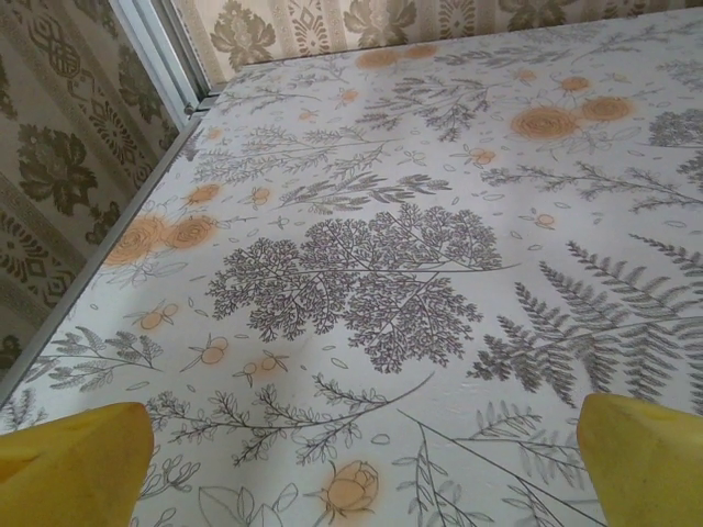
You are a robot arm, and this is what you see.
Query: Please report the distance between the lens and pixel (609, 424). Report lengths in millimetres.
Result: 83 millimetres
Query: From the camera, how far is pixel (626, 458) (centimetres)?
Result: 7.8 centimetres
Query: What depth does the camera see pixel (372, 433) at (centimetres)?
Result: 16.7 centimetres
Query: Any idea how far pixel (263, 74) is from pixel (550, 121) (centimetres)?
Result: 27.9 centimetres
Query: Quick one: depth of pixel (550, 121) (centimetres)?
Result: 28.3 centimetres
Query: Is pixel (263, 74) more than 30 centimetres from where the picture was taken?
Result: yes
